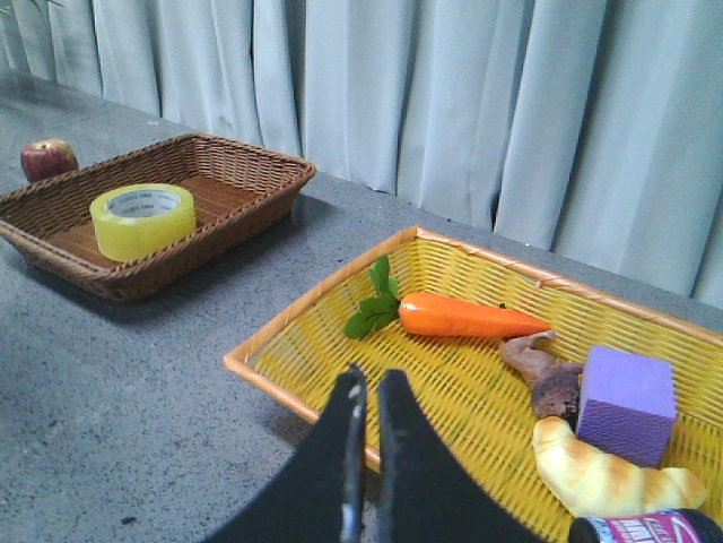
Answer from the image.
Question: Give me the range from the camera to pixel (16,160). Round it.
Answer: around 87 cm

Question: Depth reading at pixel (348,329)? Round it.
Answer: around 50 cm

Question: what depth is pixel (137,85) at
Round it.
Answer: around 108 cm

Question: Camera-to-pixel (148,278) range? Round it.
Answer: around 54 cm

Question: Is it pixel (162,275) or pixel (157,456) that's closer to the camera?
Answer: pixel (157,456)

